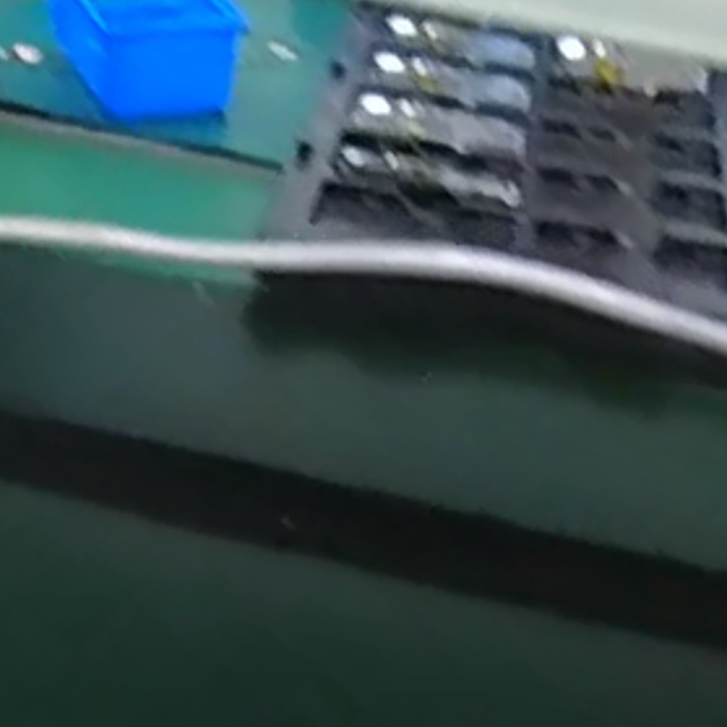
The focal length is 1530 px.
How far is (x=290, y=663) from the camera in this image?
32.86 inches

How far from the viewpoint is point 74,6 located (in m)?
1.11

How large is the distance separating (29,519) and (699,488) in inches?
15.43

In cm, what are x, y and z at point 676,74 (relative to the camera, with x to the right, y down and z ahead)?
(25.1, -23.2, 120.9)

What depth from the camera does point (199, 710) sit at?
837 millimetres

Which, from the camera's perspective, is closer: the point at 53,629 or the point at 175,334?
the point at 53,629

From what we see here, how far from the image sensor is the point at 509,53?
1.24 meters

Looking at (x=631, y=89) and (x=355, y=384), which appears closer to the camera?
(x=355, y=384)

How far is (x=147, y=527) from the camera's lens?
2.761 ft

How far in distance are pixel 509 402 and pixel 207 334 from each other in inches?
7.45

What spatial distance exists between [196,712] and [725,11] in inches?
25.52

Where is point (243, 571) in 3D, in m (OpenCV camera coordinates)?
(-0.065, 0.114, 0.842)

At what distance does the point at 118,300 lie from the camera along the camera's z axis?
3.041ft

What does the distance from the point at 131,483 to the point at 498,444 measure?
0.764ft

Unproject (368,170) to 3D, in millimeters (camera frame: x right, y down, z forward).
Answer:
(4, -130, 1028)

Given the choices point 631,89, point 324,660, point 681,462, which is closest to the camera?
point 324,660

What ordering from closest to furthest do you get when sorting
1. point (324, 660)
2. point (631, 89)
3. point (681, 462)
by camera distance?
point (324, 660)
point (681, 462)
point (631, 89)

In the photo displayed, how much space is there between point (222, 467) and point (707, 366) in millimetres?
289

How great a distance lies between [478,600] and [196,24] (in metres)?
0.46

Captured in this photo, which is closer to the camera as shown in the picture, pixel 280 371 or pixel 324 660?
pixel 324 660

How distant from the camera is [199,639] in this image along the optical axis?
0.84 meters

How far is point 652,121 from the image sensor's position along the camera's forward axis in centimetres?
116.2

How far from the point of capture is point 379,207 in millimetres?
980
